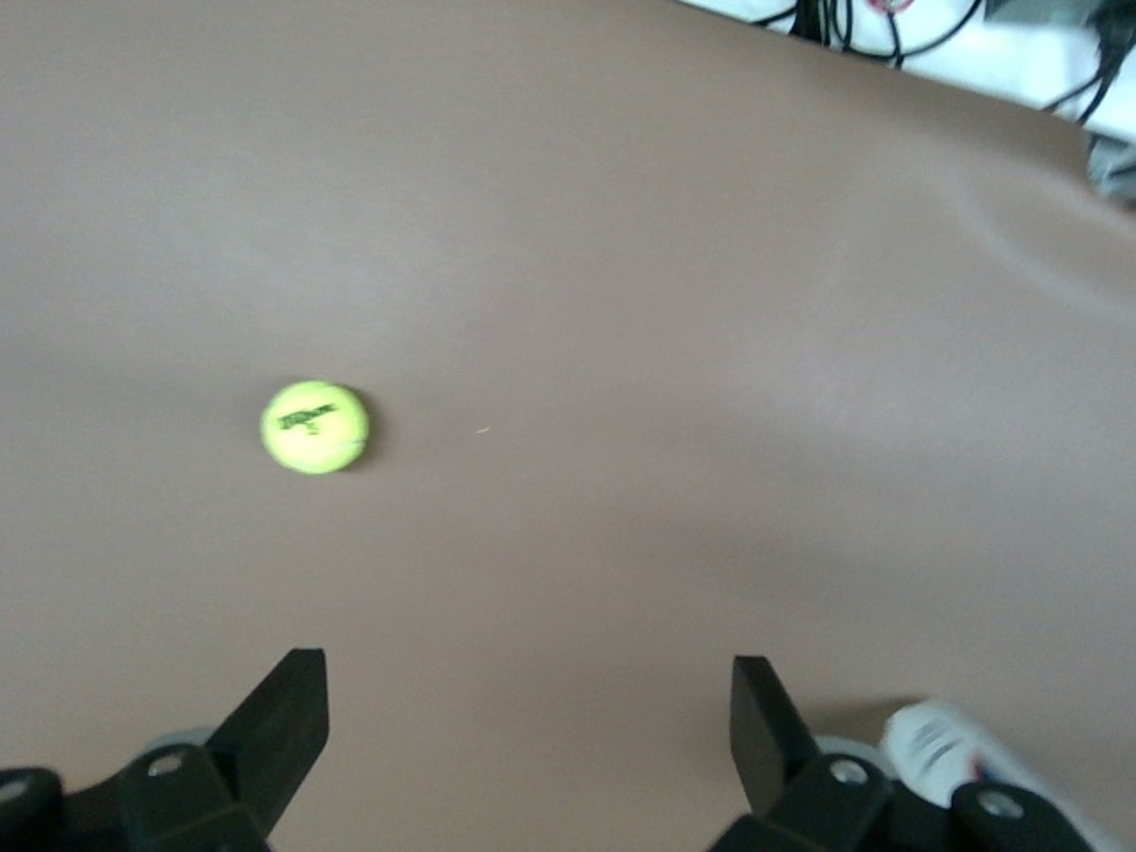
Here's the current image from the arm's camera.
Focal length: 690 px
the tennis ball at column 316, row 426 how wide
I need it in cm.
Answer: approximately 7.7 cm
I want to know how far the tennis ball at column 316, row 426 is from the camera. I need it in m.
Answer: approximately 0.486 m
